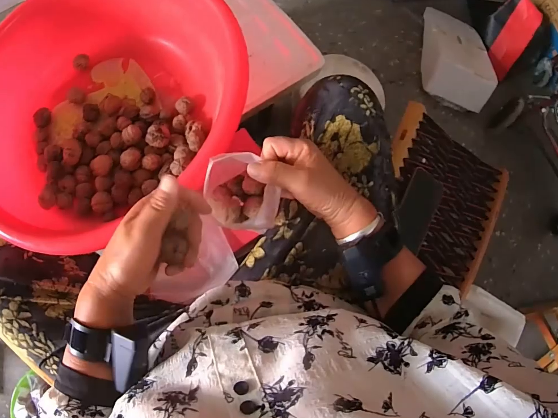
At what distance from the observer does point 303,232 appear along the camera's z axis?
1.470ft

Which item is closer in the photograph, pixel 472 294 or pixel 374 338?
pixel 374 338

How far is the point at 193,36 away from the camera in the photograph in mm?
521

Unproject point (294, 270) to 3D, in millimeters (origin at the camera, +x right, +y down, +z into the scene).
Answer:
(21, 78, 435)

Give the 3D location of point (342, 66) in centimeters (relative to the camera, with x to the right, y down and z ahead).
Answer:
(16.8, -35.0, 81.5)

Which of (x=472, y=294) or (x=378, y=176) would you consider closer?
(x=378, y=176)

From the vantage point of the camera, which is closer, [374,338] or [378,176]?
[374,338]

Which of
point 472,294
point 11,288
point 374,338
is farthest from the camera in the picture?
point 472,294

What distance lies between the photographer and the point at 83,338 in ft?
0.907

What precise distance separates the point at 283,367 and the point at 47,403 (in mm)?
249

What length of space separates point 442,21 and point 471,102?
310 millimetres

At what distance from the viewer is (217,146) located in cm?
40.0

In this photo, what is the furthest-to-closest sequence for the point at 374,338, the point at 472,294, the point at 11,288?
the point at 472,294 → the point at 11,288 → the point at 374,338

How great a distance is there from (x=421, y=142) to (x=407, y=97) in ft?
1.178

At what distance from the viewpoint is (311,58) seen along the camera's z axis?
0.630m

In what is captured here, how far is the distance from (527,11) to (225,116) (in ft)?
3.967

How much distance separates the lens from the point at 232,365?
273 mm

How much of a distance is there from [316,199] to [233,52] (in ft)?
0.733

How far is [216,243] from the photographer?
1.720ft

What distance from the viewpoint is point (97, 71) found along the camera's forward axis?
564 mm

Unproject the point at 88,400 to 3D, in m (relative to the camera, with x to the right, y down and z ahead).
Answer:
(-0.178, 0.197, 0.271)

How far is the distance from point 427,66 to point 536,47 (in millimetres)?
549

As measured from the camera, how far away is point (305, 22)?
0.965 metres
